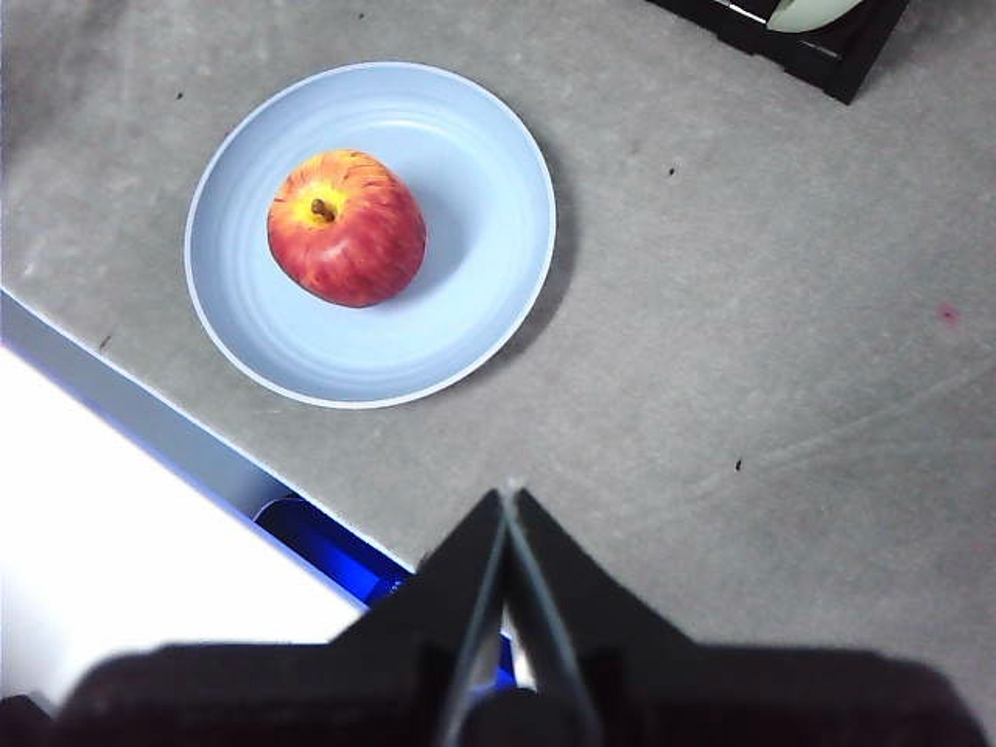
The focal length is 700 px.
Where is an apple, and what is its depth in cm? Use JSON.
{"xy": [344, 221], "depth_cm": 32.3}
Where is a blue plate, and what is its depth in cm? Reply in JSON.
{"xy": [472, 164], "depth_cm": 39.1}
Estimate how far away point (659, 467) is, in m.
0.348
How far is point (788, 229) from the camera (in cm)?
37.2
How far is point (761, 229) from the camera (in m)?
0.374
